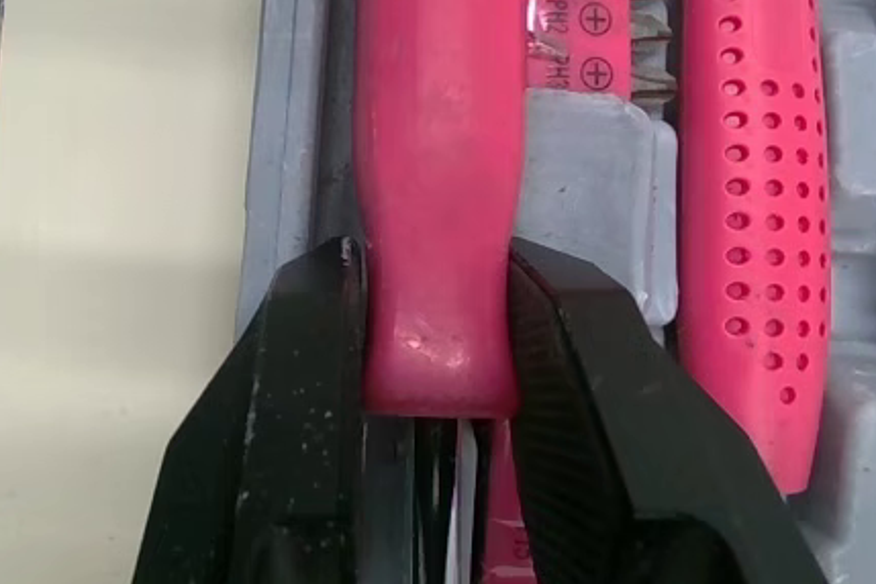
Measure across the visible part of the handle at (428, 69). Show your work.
Real size ≈ 2.0 cm
Edges: (357, 67), (524, 72)
Apparent size = √((524 - 357)² + (72 - 67)²) = 167 px
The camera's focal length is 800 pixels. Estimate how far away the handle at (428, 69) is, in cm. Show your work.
Distance = focal length · real size / apparent size = 800 · 2.0 / 167 = 9.6 cm
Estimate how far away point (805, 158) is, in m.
0.109
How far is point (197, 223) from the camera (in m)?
0.117
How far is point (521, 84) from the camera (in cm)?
9.7
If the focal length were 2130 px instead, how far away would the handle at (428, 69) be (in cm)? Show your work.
Distance = focal length · real size / apparent size = 2130 · 2.0 / 167 = 25.5 cm
